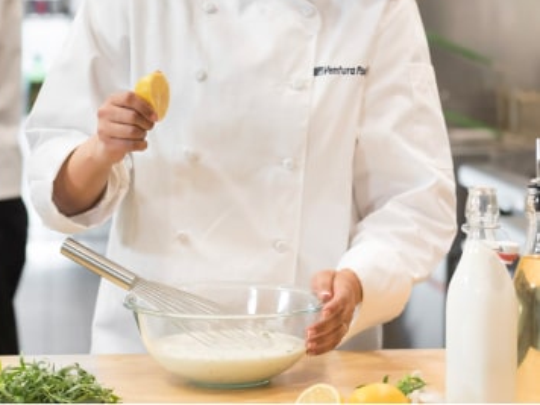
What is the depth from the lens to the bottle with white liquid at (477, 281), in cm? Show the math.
Edge pixels: (484, 186), (479, 403)
Physical span across the view ~ 24.9 cm
Span in pixels = sqrt((484 - 479)**2 + (403 - 186)**2) = 217 px
Focal length ~ 1750 px
Distance from the camera = focal length * physical span / span in pixels = 1750 * 24.9 / 217 = 200.8 cm
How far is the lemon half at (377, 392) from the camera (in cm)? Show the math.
Edge pixels: (344, 400), (409, 400)
Physical span across the view ~ 7.4 cm
Span in pixels = 409 - 344 = 65 px
Distance from the camera = focal length * physical span / span in pixels = 1750 * 7.4 / 65 = 199.2 cm
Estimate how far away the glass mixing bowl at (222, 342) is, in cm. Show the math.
Edge pixels: (125, 305), (318, 307)
Physical span across the view ~ 24.3 cm
Span in pixels = sqrt((318 - 125)**2 + (307 - 305)**2) = 193 px
Distance from the camera = focal length * physical span / span in pixels = 1750 * 24.3 / 193 = 220.3 cm
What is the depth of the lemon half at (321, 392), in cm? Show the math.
Edge pixels: (295, 400), (342, 400)
Physical span across the view ~ 5.5 cm
Span in pixels = 342 - 295 = 47 px
Distance from the camera = focal length * physical span / span in pixels = 1750 * 5.5 / 47 = 204.8 cm
